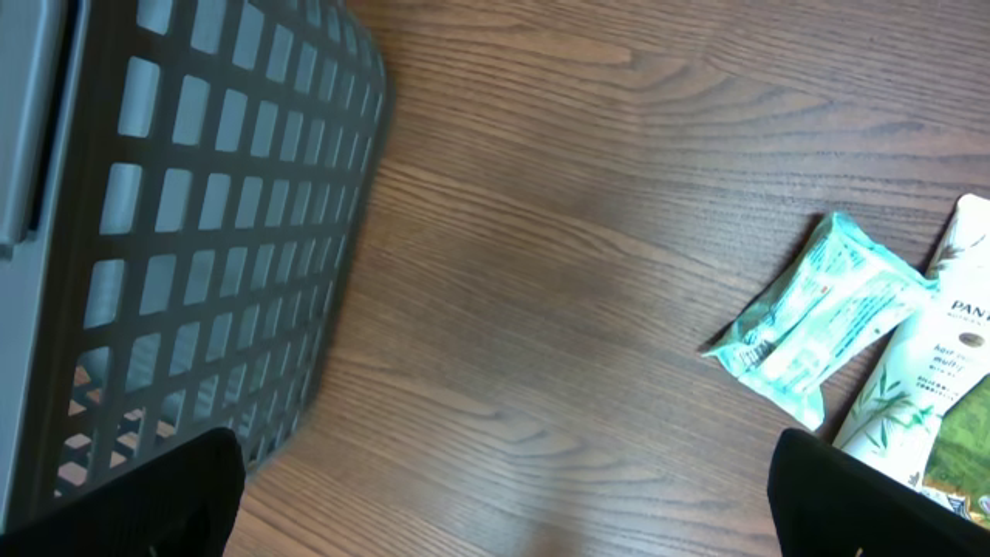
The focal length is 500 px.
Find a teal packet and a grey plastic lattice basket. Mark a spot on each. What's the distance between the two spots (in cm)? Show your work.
Teal packet: at (846, 291), depth ≈ 30.5 cm
Grey plastic lattice basket: at (197, 133), depth ≈ 19.8 cm
Difference across the image ≈ 34.0 cm
Depth difference = 30.5 - 19.8 = 10.7 cm
Total distance = √(difference across the image² + depth difference²) = √(34.0² + 10.7²) = 35.6 cm
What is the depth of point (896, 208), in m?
0.318
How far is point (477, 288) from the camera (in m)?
0.394
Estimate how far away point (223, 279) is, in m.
0.250
